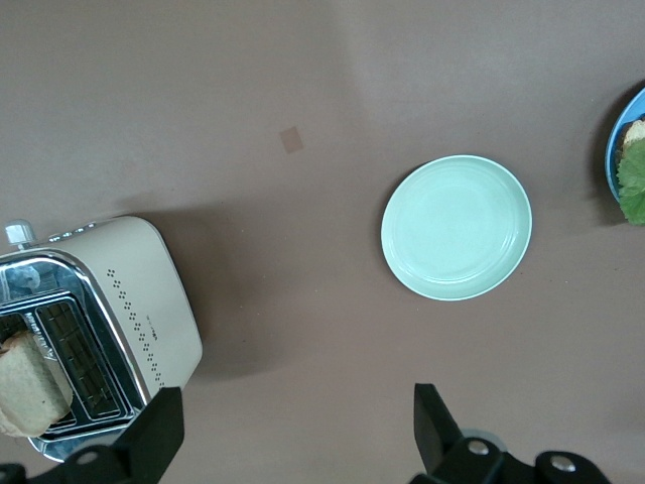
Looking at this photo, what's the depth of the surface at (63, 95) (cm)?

50.2 cm

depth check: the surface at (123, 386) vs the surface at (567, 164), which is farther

the surface at (567, 164)

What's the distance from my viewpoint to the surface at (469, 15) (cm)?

46.5 cm

